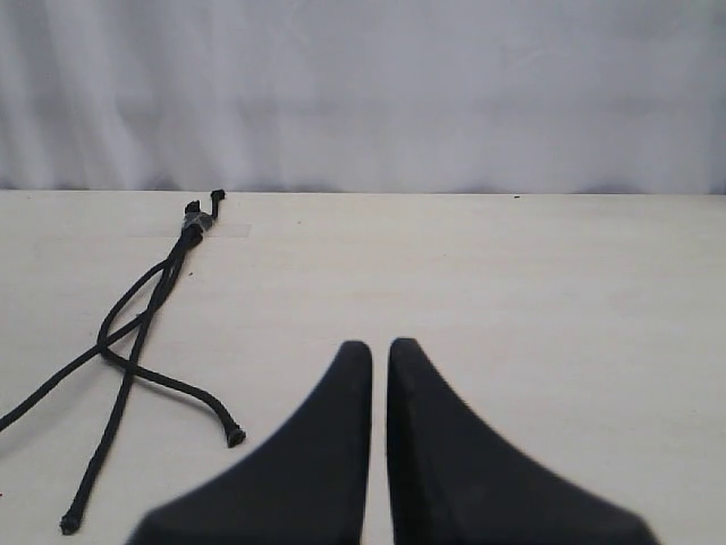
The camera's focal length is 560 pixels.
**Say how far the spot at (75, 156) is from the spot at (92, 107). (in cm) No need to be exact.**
Around 8 centimeters, point to point.

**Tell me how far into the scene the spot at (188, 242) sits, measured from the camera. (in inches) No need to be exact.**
It's roughly 24 inches from the lens.

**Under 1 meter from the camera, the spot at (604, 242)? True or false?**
True.

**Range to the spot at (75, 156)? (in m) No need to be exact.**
I'd say 0.75 meters.

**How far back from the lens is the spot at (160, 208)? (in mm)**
The camera is 715 millimeters from the spot at (160, 208).

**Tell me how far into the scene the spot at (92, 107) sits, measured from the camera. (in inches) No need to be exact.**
The camera is 28 inches from the spot at (92, 107).

